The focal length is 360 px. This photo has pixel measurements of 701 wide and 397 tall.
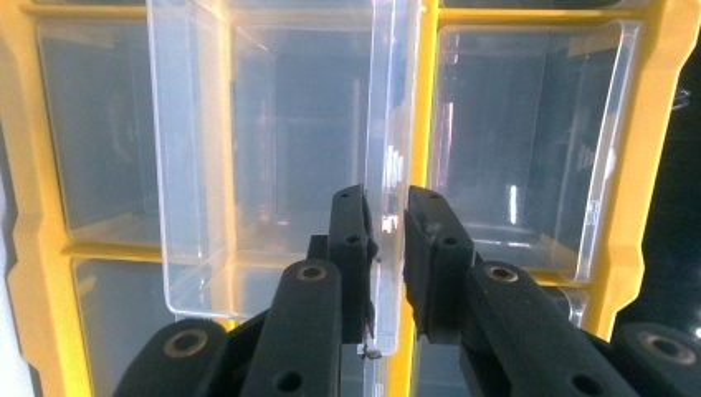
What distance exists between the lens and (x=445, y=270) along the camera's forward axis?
2.99 inches

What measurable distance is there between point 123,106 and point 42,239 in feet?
0.263

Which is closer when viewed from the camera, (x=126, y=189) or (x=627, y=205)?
(x=627, y=205)

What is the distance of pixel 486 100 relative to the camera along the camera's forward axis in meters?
0.232

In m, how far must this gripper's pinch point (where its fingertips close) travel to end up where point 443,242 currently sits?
0.037

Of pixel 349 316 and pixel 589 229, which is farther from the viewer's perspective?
pixel 589 229

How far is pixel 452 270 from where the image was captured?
0.249 feet

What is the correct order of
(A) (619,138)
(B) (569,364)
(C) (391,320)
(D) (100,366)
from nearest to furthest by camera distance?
(B) (569,364)
(C) (391,320)
(A) (619,138)
(D) (100,366)

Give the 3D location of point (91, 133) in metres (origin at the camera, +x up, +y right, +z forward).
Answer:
(0.033, -0.131, 0.181)

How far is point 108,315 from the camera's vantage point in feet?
0.668

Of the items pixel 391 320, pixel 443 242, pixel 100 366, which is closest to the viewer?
pixel 443 242

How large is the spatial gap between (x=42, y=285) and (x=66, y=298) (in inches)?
0.58

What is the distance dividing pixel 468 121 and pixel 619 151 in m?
0.095

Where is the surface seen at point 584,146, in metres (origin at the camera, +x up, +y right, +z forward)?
(0.024, 0.108, 0.164)

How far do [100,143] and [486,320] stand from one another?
0.654ft

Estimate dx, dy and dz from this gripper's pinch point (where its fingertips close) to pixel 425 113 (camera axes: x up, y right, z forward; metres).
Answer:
(0.044, 0.025, 0.047)

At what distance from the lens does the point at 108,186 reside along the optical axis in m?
0.187

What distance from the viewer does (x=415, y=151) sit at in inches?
6.37

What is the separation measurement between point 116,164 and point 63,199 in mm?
36

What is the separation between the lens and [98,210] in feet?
0.624

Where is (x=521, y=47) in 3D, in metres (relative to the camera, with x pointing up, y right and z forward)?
(0.093, 0.106, 0.221)

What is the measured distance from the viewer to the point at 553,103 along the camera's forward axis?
8.32 inches

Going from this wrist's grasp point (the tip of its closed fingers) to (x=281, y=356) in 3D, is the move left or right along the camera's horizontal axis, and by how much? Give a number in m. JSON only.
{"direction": "left", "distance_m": 0.019}

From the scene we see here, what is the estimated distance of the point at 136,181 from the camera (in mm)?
187

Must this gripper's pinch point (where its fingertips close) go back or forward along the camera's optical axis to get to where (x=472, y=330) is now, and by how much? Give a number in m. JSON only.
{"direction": "back", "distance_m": 0.041}

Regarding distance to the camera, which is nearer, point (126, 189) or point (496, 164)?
point (126, 189)

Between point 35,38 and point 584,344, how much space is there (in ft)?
0.786
